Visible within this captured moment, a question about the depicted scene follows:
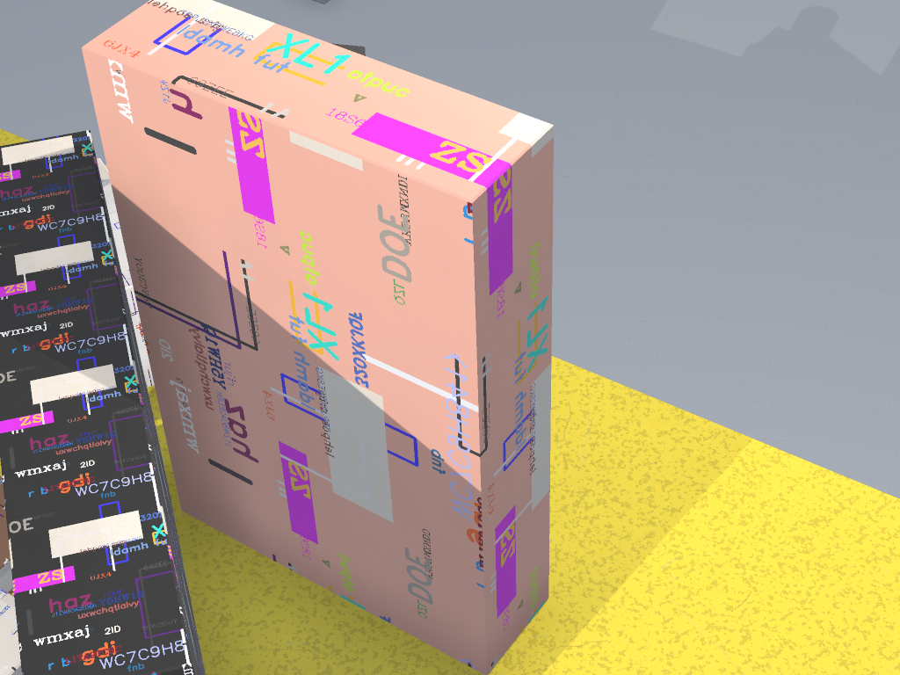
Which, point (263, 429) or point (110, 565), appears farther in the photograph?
point (263, 429)

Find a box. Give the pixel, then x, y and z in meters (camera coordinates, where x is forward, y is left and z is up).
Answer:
(341, 311), at (0.688, 0.044, 0.011)

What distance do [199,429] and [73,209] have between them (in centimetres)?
14.7

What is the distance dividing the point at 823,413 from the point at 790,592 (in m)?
1.25

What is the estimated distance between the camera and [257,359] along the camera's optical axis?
746mm

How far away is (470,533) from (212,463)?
0.16 metres

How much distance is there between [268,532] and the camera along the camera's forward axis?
837 mm

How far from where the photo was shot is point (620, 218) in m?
2.32

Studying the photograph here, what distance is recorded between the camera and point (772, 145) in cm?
243.2

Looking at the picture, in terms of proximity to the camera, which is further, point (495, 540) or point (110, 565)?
point (495, 540)

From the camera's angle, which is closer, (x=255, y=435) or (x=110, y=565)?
(x=110, y=565)

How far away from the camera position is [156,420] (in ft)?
3.04

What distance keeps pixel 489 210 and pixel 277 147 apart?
0.09m

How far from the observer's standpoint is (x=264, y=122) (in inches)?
25.30

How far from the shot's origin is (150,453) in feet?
2.00

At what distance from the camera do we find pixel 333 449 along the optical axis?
2.476 feet

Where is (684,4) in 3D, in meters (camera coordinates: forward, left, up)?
(2.712, -0.377, 0.536)

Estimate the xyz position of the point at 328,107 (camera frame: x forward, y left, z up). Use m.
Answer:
(0.646, 0.047, 0.088)
